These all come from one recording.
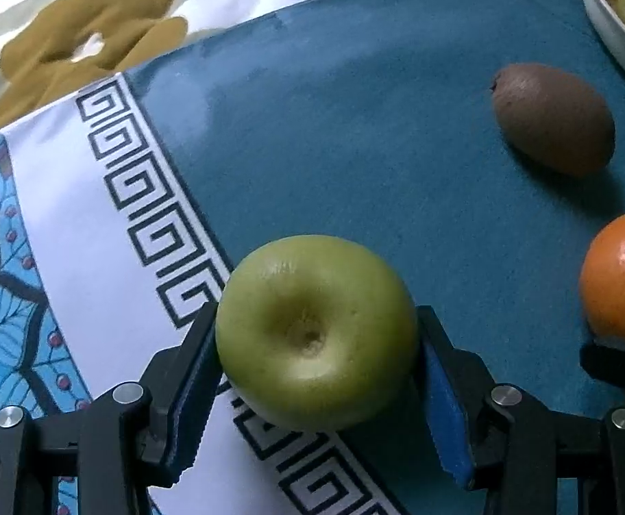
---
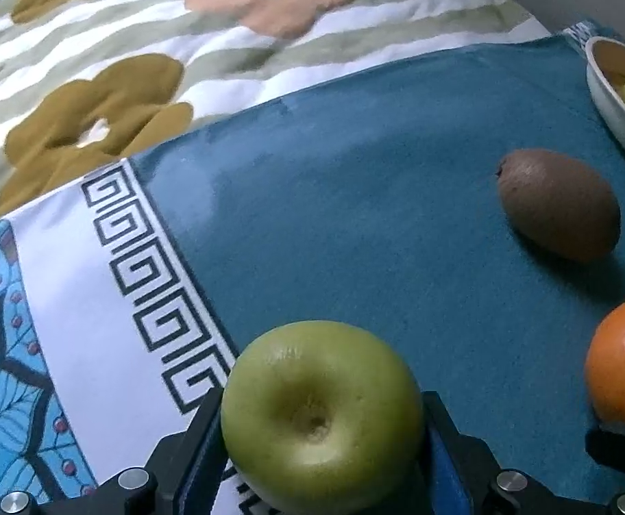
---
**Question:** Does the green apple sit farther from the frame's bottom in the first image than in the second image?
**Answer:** Yes.

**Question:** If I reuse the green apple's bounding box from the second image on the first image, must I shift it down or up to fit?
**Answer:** Up.

